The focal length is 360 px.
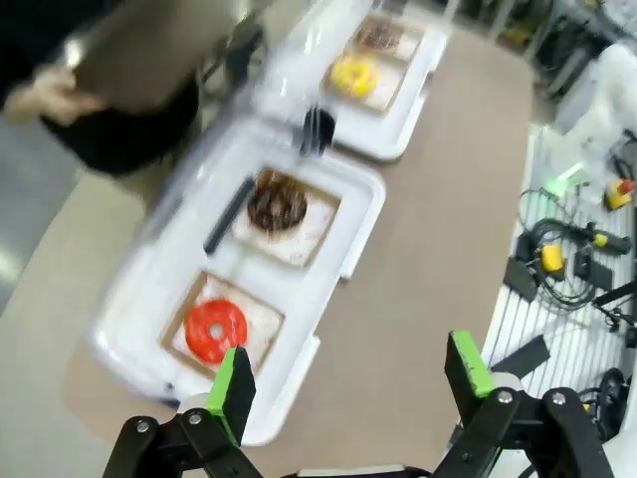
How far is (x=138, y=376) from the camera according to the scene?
1.491 feet

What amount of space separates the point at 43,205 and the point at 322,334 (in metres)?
1.852

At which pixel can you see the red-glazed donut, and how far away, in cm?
(216, 331), 47.7 cm

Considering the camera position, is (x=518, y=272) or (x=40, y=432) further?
(x=40, y=432)

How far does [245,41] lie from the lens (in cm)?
142.9

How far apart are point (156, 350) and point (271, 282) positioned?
0.665 ft

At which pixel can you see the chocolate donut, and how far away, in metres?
(277,202), 0.554 metres

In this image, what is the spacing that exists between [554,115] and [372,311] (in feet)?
7.072

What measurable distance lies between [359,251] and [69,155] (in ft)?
6.350

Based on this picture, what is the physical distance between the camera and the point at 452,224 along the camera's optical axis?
595mm

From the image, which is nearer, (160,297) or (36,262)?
(160,297)

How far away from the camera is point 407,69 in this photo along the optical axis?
700 millimetres

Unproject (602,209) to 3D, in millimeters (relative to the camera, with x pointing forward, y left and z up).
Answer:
(806, -822, 97)

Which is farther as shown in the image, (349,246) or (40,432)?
(40,432)

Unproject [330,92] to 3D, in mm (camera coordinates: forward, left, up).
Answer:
(647, -26, 288)

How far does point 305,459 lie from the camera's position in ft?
1.484

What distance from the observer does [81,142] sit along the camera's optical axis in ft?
2.068

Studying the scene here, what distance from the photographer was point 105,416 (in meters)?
0.444

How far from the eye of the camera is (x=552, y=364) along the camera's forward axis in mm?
655
